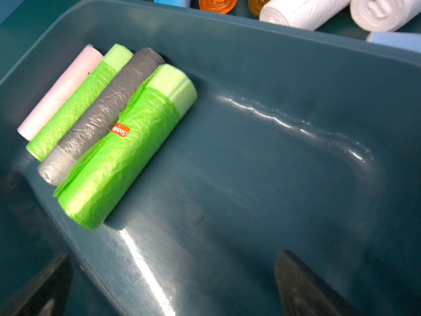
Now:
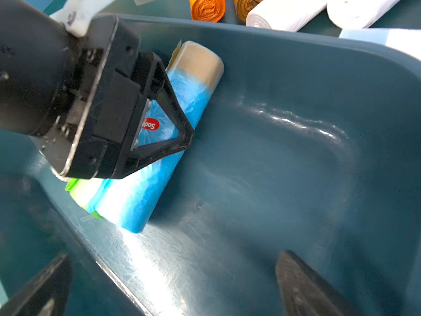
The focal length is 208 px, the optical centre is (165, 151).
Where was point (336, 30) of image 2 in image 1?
[359, 31]
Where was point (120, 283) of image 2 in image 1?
[111, 299]
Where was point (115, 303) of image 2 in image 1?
out of view
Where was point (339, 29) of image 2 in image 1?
[365, 31]
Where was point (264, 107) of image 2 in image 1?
[276, 113]
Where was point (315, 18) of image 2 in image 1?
[335, 17]
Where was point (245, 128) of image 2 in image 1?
[254, 135]
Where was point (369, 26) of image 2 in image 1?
[397, 29]
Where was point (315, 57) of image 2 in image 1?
[344, 63]
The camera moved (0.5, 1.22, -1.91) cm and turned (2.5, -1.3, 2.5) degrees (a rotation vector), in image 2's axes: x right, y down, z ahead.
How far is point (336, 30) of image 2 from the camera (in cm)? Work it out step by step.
Same point in image 1: (359, 31)
Lens distortion: small, but non-square pixels can throw off triangulation
Depth by eye: about 21.7 cm
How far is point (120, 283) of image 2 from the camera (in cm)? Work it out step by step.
Same point in image 1: (111, 299)
Lens distortion: small, but non-square pixels can throw off triangulation
Depth by eye: about 18.7 cm
